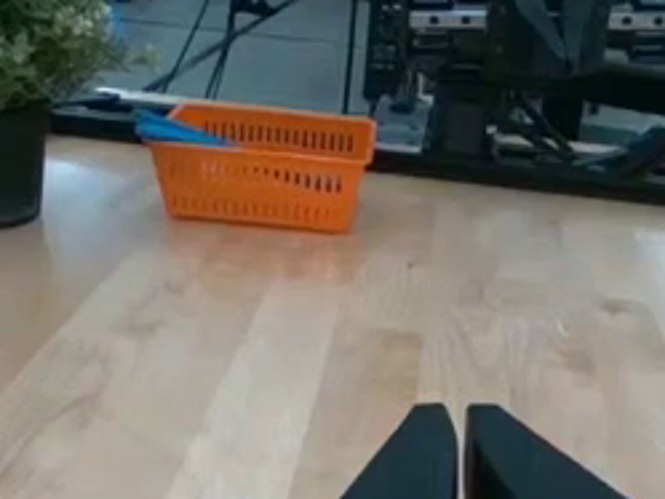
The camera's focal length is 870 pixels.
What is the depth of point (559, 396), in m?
0.439
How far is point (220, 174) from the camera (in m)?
0.585
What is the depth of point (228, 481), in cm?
35.3
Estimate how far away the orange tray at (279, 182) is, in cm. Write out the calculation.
True size ≈ 14.2 cm
Opposite edges: (152, 156), (362, 176)
Size in the image = √((362 - 152)² + (176 - 156)²) = 211 px
Distance = focal length × true size / size in the image = 870 × 14.2 / 211 = 58.5 cm
